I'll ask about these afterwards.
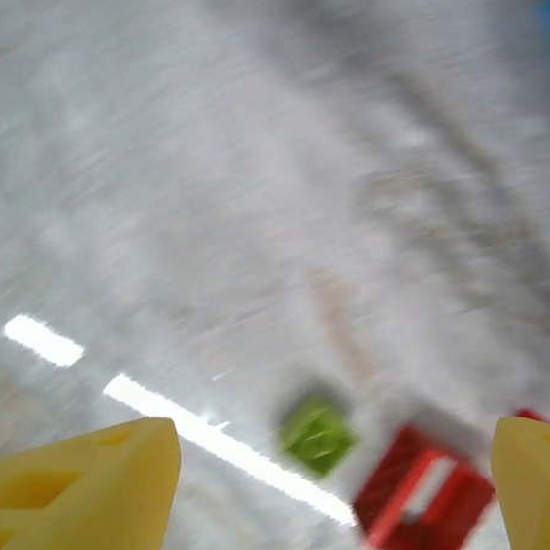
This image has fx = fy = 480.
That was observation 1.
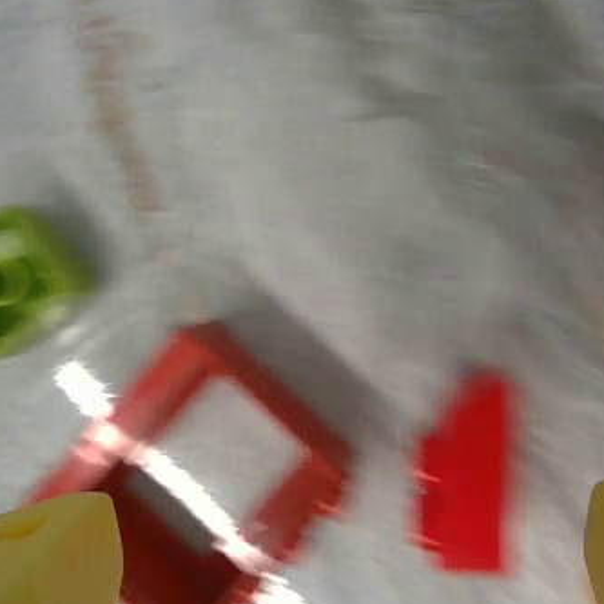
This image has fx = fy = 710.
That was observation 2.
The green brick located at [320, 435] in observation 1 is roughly 37 millimeters across.
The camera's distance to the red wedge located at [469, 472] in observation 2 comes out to 172 millimeters.
